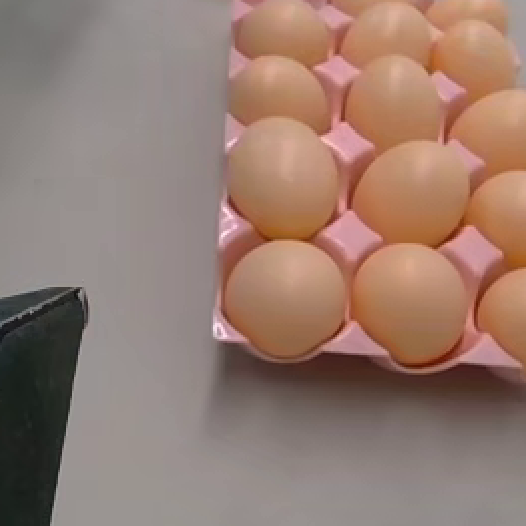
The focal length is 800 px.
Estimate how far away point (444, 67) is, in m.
0.355
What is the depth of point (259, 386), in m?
0.273
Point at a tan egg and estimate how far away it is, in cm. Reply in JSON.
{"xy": [408, 294], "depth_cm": 25.6}
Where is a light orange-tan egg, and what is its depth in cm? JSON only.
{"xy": [284, 175], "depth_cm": 27.6}
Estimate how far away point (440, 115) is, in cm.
33.0
